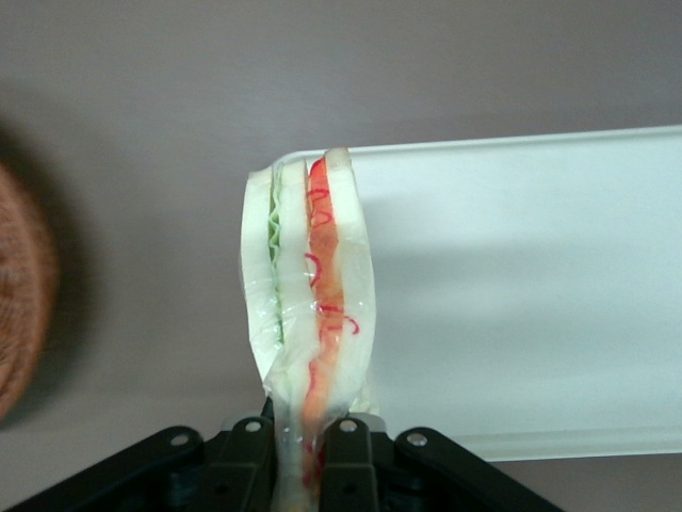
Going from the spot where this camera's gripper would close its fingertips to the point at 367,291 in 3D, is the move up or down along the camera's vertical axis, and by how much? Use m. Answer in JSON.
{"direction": "up", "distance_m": 0.042}

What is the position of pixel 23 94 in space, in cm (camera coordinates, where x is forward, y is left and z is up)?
(31.5, 24.5, 12.8)

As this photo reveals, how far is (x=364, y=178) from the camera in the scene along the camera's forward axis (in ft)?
1.048

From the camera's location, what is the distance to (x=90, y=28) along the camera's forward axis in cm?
30.6

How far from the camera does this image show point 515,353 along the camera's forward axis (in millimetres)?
342

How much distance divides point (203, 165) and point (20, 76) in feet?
0.494

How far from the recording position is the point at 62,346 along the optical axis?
34.9cm

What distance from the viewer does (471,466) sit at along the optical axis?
9.8 cm

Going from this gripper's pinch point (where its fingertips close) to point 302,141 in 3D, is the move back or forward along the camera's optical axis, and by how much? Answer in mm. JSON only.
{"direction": "forward", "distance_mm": 154}

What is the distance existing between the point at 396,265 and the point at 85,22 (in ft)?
0.973

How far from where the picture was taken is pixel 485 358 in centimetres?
34.3

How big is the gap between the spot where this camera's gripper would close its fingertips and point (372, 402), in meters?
0.203

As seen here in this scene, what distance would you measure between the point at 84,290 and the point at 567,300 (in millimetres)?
395

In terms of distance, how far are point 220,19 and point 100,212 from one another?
17.6 cm

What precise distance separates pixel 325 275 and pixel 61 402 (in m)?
0.343

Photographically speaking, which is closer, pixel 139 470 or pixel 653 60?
pixel 139 470

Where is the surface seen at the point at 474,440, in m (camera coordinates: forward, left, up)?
(0.356, -0.113, -0.154)

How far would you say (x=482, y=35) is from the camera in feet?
0.987

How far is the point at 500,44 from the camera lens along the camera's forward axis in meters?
0.302

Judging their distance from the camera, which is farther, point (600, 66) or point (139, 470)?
point (600, 66)

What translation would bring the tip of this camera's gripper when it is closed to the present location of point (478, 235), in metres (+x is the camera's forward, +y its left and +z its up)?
(0.162, -0.118, 0.073)

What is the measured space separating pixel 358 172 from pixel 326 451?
244 millimetres

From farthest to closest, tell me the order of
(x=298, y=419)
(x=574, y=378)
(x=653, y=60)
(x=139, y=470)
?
(x=574, y=378) > (x=653, y=60) > (x=298, y=419) > (x=139, y=470)

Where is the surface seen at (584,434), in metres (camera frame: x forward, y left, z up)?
(0.353, -0.207, -0.149)

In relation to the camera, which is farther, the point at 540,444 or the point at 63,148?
the point at 540,444

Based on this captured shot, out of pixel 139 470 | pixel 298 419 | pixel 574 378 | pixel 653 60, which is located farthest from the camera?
pixel 574 378

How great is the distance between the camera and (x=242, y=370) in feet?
1.155
